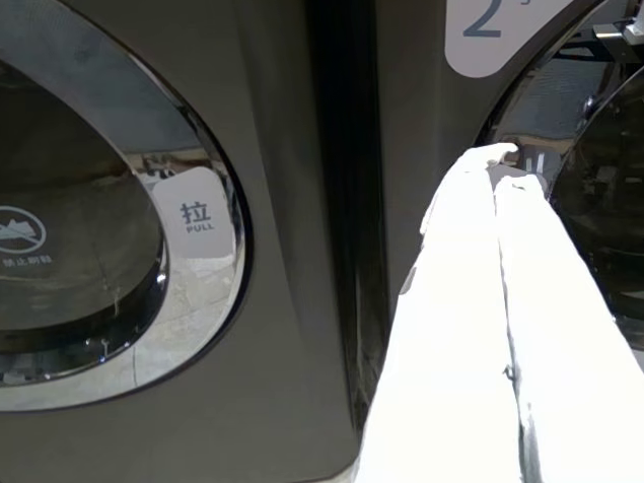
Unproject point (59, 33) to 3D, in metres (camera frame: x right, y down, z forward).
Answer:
(-0.175, -0.141, 0.474)

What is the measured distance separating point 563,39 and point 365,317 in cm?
42.4

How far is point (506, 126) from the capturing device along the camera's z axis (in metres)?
0.505

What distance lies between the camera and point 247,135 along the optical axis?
53.5 cm

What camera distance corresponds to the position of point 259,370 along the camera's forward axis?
0.777m

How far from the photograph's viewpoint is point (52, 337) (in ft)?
2.409

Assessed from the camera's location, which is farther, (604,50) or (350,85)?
(350,85)

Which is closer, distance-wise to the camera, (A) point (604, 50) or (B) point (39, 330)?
(A) point (604, 50)

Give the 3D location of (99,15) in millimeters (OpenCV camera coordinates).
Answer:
(-145, -150, 460)

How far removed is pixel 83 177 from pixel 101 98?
0.089m

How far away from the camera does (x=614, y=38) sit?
1.432ft

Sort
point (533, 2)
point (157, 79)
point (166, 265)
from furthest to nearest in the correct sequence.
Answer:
point (166, 265) > point (157, 79) > point (533, 2)

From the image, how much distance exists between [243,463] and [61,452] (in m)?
0.229

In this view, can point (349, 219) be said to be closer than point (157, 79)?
No

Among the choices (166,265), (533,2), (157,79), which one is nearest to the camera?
(533,2)

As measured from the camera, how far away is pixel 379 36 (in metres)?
0.486

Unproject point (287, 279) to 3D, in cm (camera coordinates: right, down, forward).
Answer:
(-3.2, 3.8, 66.9)

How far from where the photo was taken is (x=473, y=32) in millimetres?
442

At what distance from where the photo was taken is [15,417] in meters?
0.848

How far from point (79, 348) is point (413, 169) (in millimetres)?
413

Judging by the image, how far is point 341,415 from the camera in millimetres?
873

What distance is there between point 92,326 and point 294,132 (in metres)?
0.325

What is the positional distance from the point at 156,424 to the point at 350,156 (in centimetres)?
45.4
